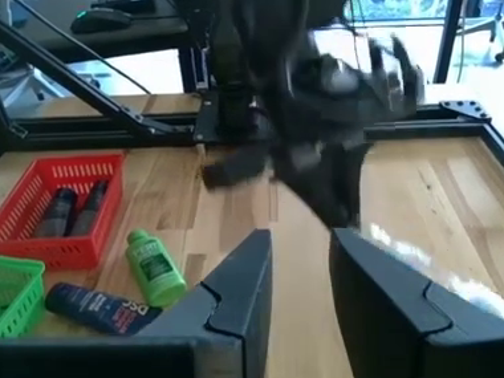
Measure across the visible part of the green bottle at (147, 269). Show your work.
Actual span ≈ 3.9 cm
Edges: (134, 276), (170, 259)
Span in pixels = sqrt((170 - 134)^2 + (276 - 259)^2) = 40 px
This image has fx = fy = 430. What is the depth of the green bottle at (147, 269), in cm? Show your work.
Depth = focal length * actual span / span in pixels = 430 * 3.9 / 40 = 41.9 cm
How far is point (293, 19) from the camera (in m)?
0.252
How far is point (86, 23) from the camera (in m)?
0.887
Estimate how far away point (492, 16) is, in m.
3.236
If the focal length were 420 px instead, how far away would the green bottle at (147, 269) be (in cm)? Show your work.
Depth = focal length * actual span / span in pixels = 420 * 3.9 / 40 = 41.0 cm
